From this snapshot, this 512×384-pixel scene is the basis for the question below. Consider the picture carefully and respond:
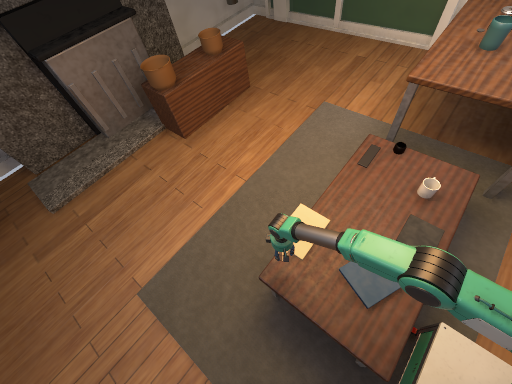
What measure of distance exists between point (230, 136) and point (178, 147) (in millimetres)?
575

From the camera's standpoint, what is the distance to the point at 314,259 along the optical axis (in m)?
1.363

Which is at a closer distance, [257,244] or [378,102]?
[257,244]

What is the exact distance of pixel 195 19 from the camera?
3717 mm

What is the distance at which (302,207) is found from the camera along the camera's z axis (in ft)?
5.028

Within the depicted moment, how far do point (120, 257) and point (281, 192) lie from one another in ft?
4.695

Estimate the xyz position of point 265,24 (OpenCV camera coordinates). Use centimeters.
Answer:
(15.8, -279.4, 410.3)

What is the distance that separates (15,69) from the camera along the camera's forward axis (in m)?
2.187

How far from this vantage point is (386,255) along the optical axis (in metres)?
0.620

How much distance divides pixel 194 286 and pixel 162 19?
304.8 cm

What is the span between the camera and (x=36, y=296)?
190.0cm

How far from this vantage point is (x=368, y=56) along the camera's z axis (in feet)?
10.453

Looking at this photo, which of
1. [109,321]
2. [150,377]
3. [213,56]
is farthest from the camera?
[213,56]

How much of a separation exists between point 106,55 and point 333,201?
255.0 centimetres

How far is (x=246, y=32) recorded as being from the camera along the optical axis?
158.41 inches

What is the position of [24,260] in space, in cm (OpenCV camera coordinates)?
(-197.4, 58.4, 209.7)

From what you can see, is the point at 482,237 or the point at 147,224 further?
the point at 147,224

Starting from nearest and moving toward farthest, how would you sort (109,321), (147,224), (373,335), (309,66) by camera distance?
1. (373,335)
2. (109,321)
3. (147,224)
4. (309,66)

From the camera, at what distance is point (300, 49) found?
3.501m

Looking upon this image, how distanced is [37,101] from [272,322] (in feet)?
9.665

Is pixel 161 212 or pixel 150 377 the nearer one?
pixel 150 377

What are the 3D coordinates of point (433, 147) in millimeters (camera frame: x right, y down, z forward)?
(1592, -399, 2207)

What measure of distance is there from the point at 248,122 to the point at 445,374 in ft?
8.114
